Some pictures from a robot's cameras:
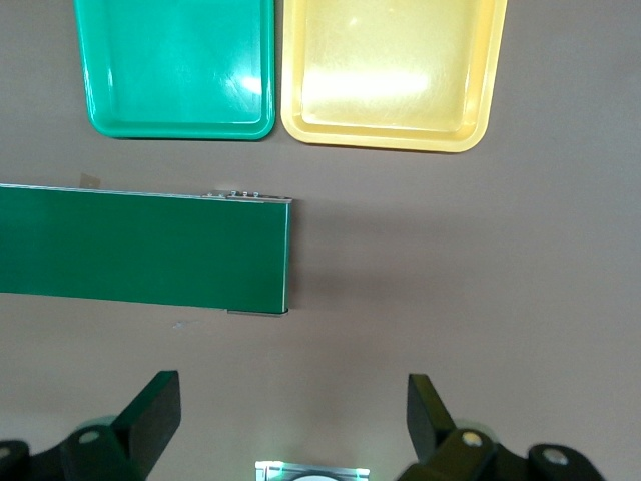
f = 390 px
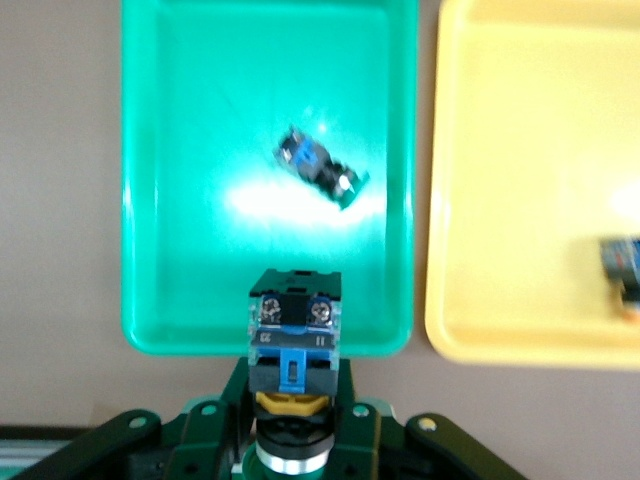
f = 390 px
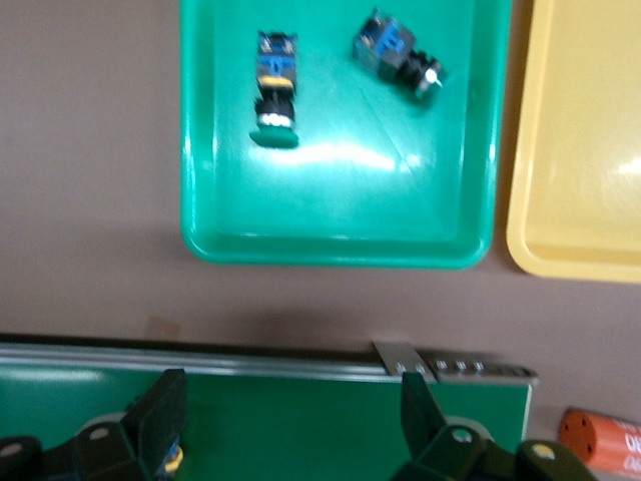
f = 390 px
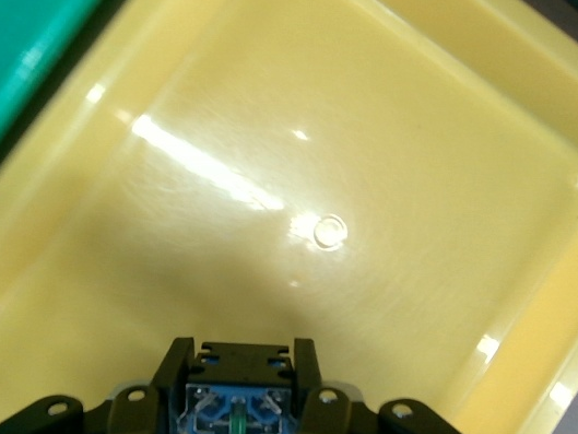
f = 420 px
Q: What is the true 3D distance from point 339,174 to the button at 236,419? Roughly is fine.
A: Close to 13 cm.
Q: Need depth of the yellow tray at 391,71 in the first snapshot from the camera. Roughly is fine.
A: About 50 cm.
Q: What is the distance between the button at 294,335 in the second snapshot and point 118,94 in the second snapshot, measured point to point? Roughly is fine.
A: ~34 cm
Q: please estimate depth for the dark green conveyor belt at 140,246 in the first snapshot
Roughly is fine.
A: About 51 cm from the camera.
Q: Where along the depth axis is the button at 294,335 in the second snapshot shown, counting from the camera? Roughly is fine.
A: The camera is 11 cm from the button at 294,335 in the second snapshot shown.
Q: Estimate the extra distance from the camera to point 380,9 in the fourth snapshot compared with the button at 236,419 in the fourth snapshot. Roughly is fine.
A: About 9 cm.
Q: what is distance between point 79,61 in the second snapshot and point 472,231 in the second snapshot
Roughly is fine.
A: Approximately 39 cm.
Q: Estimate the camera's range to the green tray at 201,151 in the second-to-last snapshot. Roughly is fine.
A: Roughly 31 cm from the viewpoint.
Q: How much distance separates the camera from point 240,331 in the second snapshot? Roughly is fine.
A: Looks like 35 cm.
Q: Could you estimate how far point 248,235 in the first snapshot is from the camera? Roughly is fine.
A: Roughly 50 cm.
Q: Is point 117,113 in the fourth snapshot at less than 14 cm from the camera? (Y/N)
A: N
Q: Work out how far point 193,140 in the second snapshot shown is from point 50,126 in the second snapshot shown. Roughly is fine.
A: They're about 13 cm apart.
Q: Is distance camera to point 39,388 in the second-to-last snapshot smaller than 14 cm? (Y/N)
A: N
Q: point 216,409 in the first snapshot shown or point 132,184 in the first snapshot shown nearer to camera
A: It looks like point 132,184 in the first snapshot shown is nearer.
